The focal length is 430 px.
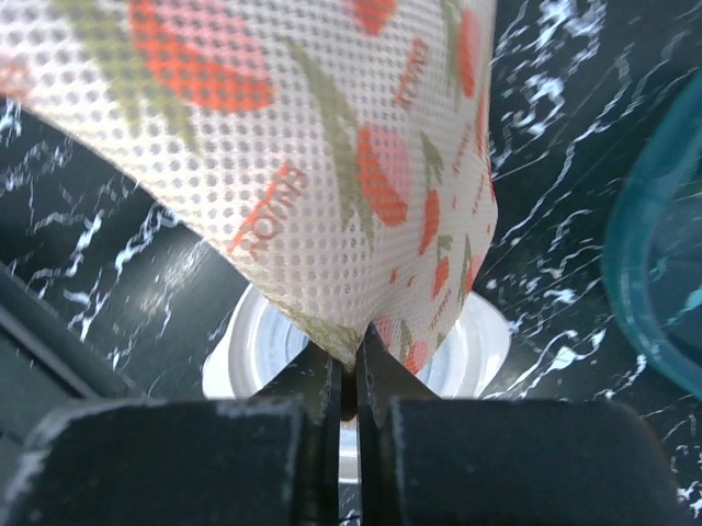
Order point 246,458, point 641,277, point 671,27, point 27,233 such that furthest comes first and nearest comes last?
point 27,233 > point 671,27 > point 641,277 > point 246,458

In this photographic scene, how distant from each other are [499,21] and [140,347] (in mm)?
367

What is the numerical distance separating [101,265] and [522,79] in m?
0.35

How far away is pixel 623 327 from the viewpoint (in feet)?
0.80

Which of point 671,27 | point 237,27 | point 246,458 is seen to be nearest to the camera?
point 246,458

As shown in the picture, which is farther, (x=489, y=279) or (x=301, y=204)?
(x=489, y=279)

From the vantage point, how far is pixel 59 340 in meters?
0.35

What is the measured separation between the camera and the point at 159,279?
33.5 cm

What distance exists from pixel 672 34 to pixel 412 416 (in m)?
0.39

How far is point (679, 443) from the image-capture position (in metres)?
0.33

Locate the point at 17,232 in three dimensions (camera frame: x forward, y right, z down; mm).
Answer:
(337, -269, -28)

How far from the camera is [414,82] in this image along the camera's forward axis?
0.10m

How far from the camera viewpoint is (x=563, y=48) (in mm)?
303

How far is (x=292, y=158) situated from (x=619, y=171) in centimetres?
30.4

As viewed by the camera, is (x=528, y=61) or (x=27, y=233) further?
(x=27, y=233)

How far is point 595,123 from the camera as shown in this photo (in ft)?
1.01

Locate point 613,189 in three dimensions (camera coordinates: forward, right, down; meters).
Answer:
(0.312, 0.189, -0.058)

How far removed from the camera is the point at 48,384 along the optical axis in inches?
13.68

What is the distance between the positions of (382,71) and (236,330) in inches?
9.86

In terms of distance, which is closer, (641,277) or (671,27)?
(641,277)

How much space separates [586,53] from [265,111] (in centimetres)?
30.6

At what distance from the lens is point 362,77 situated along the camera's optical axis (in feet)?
0.32

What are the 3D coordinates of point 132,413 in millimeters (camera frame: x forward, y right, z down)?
(34, -18, 12)
